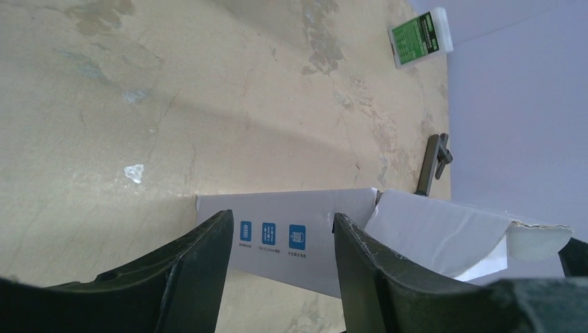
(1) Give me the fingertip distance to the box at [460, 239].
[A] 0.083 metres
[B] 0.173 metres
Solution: A
